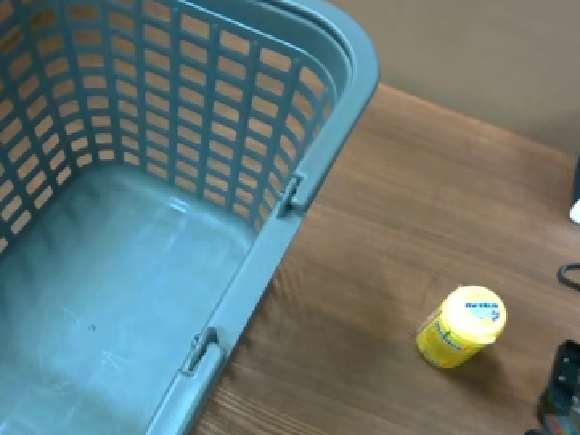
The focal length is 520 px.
Work out how long the tin can is. Reply in plain English.
=> The longest side of the tin can is approximately 9.7 centimetres.
Across, is the tin can bigger than 10 centimetres? Write 1 for yes and 0 for no.
=> 0
